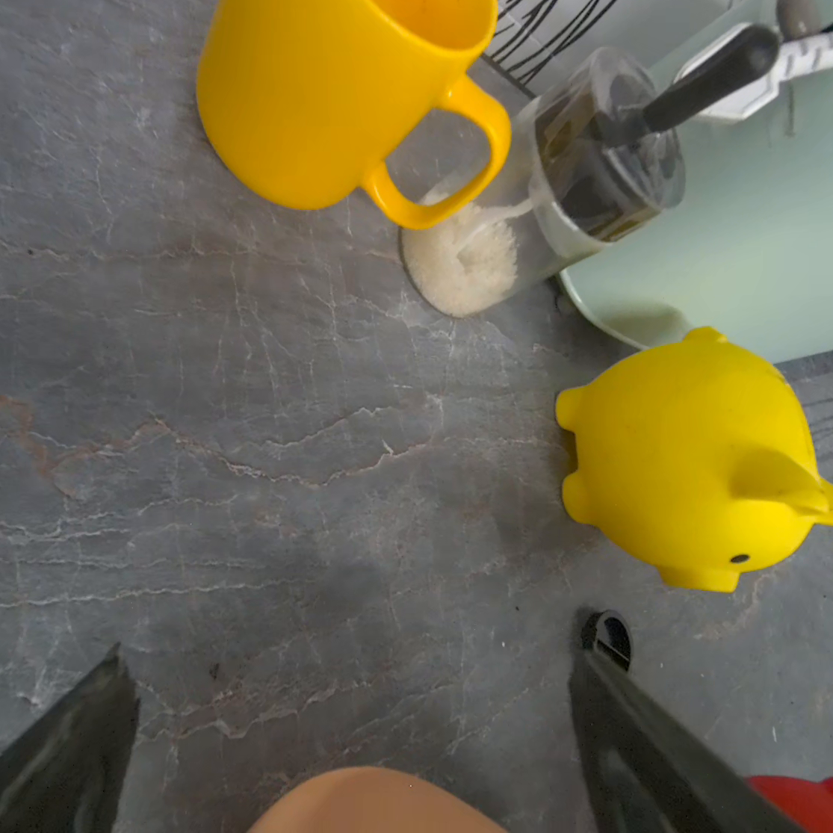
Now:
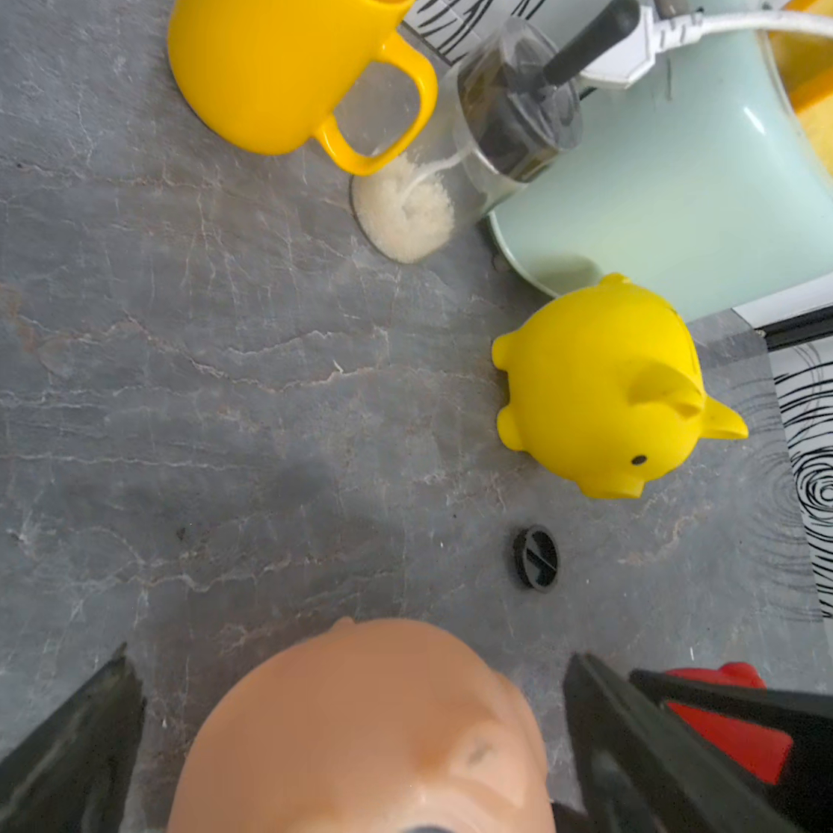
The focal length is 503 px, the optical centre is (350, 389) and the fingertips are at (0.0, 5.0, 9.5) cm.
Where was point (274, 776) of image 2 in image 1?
out of view
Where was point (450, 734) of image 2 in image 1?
out of view
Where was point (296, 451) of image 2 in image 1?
[342, 554]
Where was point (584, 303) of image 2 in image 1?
[672, 368]
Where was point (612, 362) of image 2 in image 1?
[709, 446]
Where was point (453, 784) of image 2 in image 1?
out of view
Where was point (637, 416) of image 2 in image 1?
[742, 512]
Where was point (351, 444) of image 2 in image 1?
[403, 538]
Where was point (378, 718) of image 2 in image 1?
out of view
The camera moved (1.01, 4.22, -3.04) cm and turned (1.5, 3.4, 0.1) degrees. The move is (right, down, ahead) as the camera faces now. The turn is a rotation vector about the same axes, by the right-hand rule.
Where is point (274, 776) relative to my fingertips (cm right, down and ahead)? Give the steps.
Match in image 1: out of view, so can't triangulate
Estimated depth ~ 12.1 cm
Right of the camera ~ -1.8 cm
Down from the camera ~ 8.7 cm
Offset = (right, down, depth) - fingertips = (-1.8, 8.7, 12.1) - (0.0, 5.0, 9.5) = (-1.8, 3.7, 2.6) cm
Between the fingers? no
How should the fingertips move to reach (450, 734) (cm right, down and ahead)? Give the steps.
Match in image 1: out of view, so can't triangulate
Estimated depth ~ 12.2 cm
Right of the camera ~ 2.4 cm
Down from the camera ~ 7.8 cm
Offset = (right, down, depth) - fingertips = (2.4, 7.8, 12.2) - (0.0, 5.0, 9.5) = (2.4, 2.8, 2.7) cm
Between the fingers? no
